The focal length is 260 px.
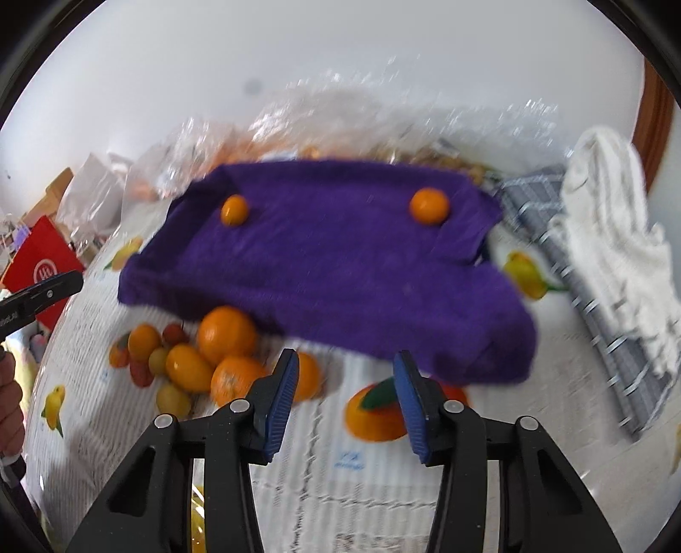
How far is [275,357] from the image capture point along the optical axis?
18.1 centimetres

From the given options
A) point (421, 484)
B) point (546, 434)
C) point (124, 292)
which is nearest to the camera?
point (546, 434)

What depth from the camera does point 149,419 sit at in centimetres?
14.7

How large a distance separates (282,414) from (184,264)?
9.10 inches

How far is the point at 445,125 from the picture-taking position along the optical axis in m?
0.235

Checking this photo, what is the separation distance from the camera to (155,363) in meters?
0.157

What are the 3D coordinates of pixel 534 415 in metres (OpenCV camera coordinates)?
(0.134, 0.090, 0.135)

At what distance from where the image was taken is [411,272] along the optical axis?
21.5cm

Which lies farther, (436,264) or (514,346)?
(436,264)

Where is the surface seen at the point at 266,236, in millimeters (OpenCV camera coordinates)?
(-81, -54, 255)

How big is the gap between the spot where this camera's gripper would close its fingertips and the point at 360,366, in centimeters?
4.7

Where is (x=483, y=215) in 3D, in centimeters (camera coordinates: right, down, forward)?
(12.8, -6.8, 21.3)

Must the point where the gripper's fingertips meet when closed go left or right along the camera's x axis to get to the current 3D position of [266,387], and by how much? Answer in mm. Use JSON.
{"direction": "left", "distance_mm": 29}

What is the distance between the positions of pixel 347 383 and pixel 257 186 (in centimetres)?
27.3

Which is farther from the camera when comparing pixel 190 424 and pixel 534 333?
pixel 534 333

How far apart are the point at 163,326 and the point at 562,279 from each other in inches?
15.09

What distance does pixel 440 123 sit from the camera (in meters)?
0.237

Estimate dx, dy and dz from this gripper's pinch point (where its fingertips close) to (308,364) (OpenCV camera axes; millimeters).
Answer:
(-24, 9, 26)

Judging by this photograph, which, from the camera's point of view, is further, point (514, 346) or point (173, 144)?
point (173, 144)

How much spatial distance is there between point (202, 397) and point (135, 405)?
7.4cm

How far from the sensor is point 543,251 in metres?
0.217

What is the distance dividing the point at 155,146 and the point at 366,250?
39.8cm

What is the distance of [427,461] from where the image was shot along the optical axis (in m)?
0.062

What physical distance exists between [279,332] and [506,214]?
0.285 metres

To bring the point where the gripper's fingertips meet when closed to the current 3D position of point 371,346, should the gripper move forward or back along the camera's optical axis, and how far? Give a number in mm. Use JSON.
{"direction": "forward", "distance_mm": 41}

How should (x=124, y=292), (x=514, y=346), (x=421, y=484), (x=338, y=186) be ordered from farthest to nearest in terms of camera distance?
(x=338, y=186) > (x=124, y=292) > (x=514, y=346) > (x=421, y=484)

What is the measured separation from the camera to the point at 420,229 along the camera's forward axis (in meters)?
0.248
